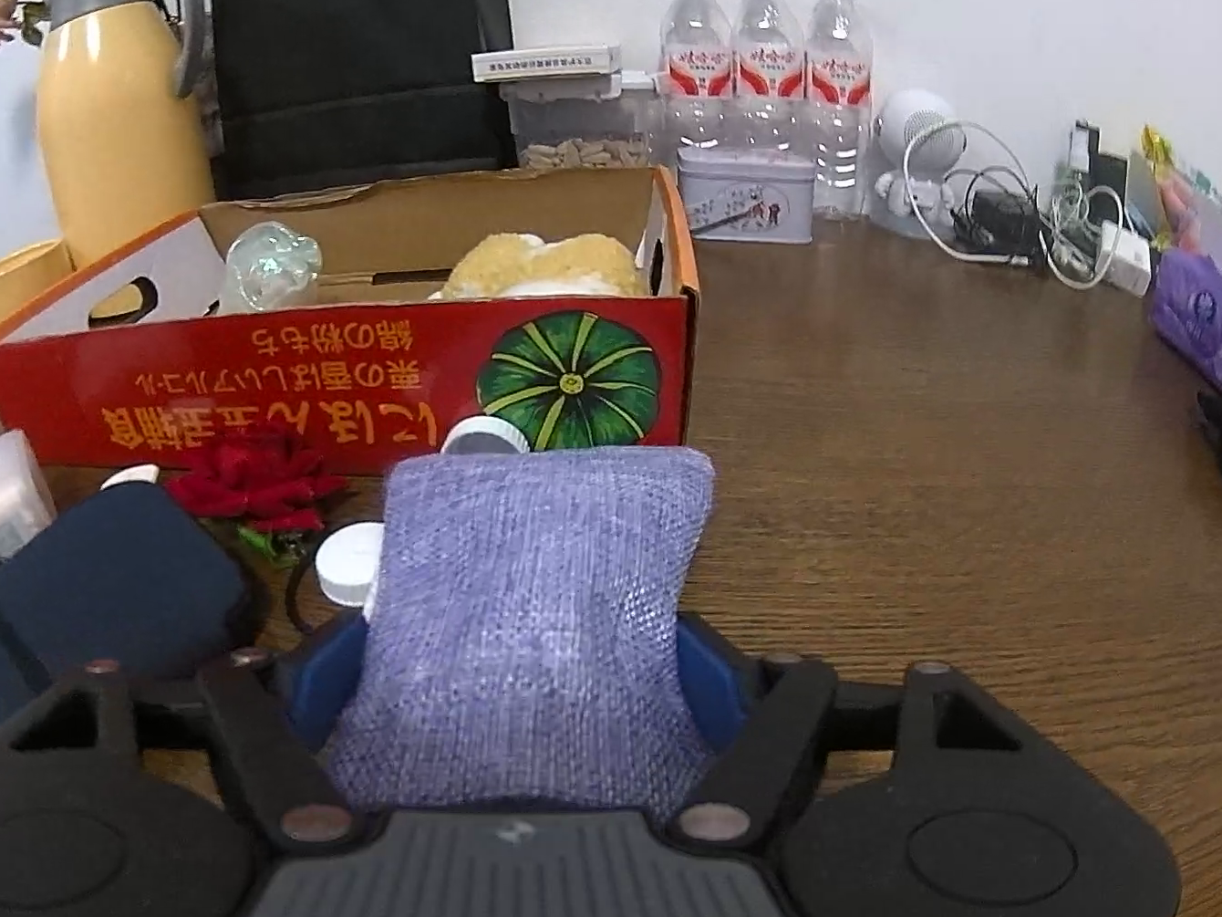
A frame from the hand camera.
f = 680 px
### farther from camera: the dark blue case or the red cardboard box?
The red cardboard box

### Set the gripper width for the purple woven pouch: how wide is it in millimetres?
63 millimetres

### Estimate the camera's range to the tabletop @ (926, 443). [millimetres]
246 millimetres

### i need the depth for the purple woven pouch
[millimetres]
130 millimetres

